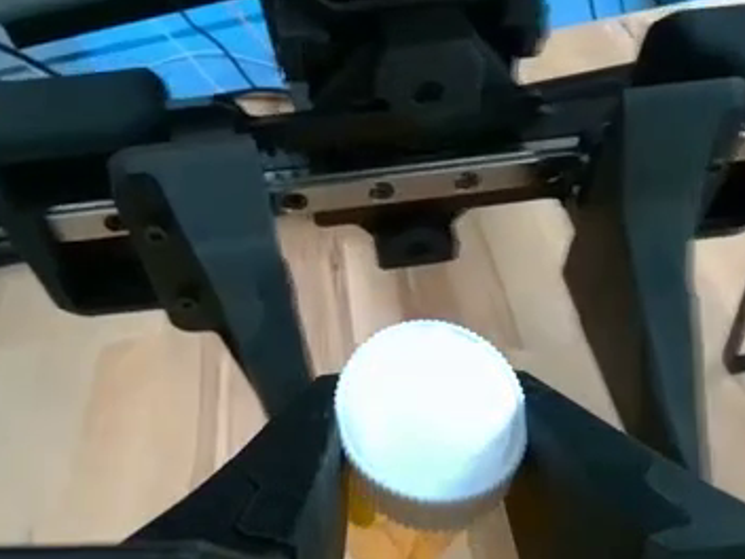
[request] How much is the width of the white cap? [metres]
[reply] 0.026 meters.
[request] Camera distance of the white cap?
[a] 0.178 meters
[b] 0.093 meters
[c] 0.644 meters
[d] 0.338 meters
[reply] b
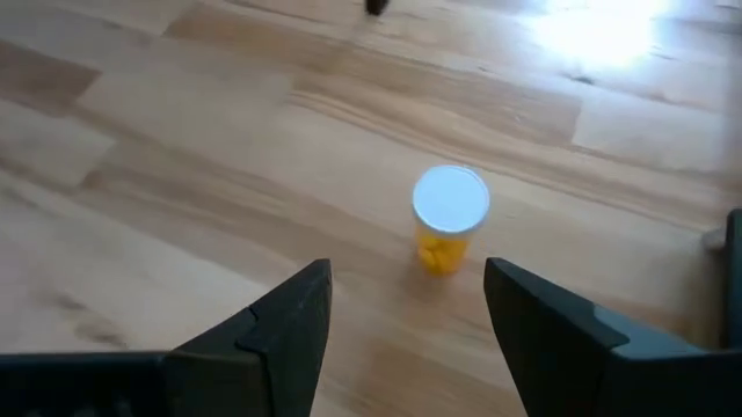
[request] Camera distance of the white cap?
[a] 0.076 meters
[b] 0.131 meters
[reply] b
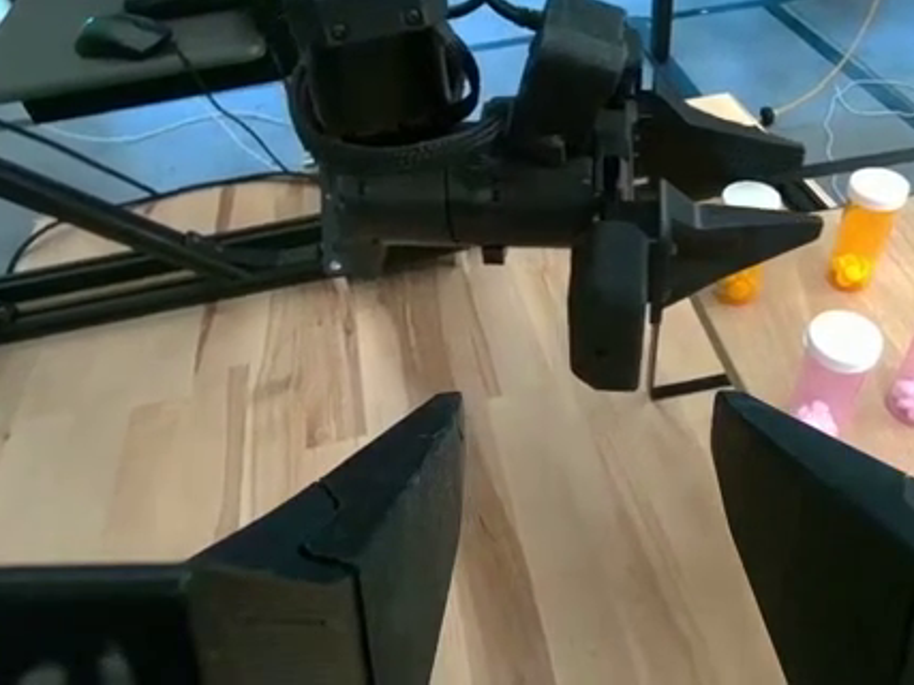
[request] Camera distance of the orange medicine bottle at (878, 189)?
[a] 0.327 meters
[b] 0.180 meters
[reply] a
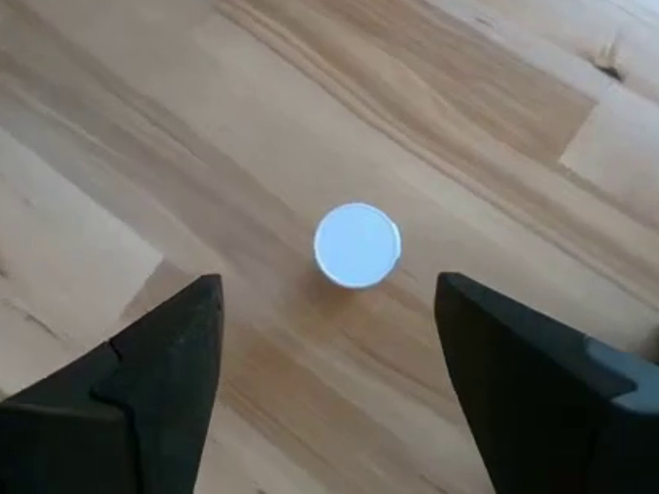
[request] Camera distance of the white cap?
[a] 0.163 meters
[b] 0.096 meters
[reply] a
